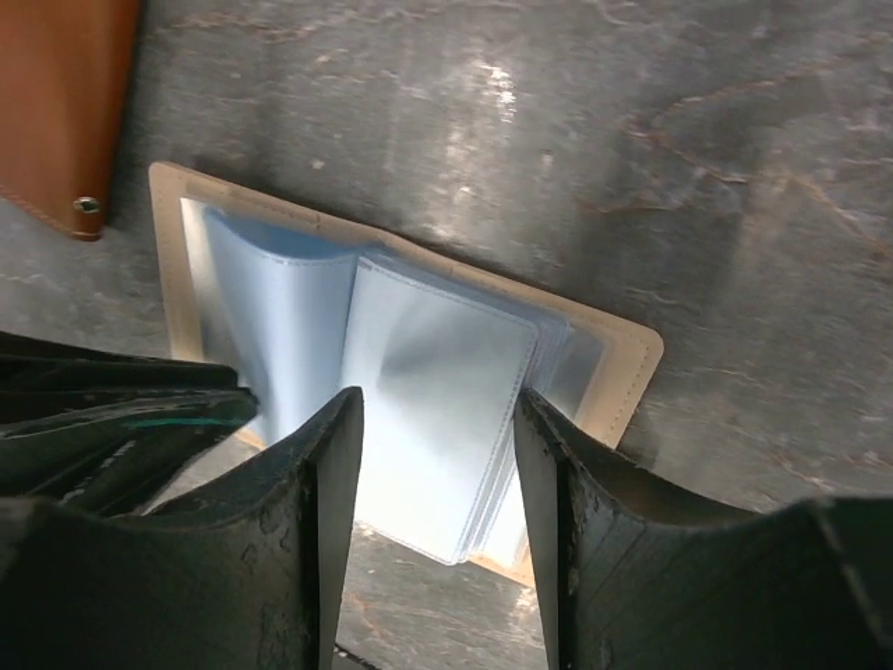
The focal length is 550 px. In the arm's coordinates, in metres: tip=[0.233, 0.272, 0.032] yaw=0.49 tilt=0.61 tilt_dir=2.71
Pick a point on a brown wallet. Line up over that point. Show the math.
Brown wallet: pixel (66, 52)
Where the gripper would land: (446, 389)
Error right in the picture ≈ -0.115 m
Error up in the picture ≈ 0.088 m
Picture right, in the arm's axes = (cos(yaw), sin(yaw)) = (cos(0.49), sin(0.49)) = (0.882, 0.471)
Picture up, in the arm's axes = (-sin(yaw), cos(yaw)) = (-0.471, 0.882)
Move = error right * picture right + error up * picture up = -0.115 * (0.882, 0.471) + 0.088 * (-0.471, 0.882) = (-0.143, 0.023) m
Goal = tip + move = (0.233, 0.272) + (-0.143, 0.023) = (0.090, 0.295) m
Length of the move = sqrt((-0.143)^2 + 0.023^2) = 0.145 m
Lined up already (within 0.02 m)? 0.145 >= 0.02, so no
